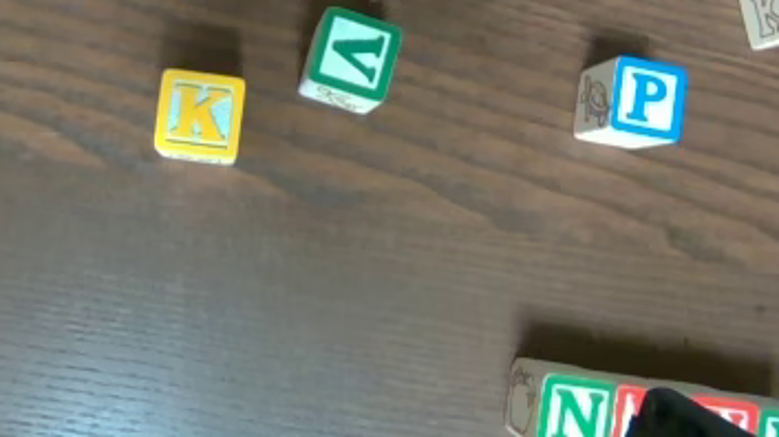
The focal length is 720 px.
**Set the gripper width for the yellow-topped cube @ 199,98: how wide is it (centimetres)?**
3.1

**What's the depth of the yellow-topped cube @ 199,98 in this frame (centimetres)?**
26.0

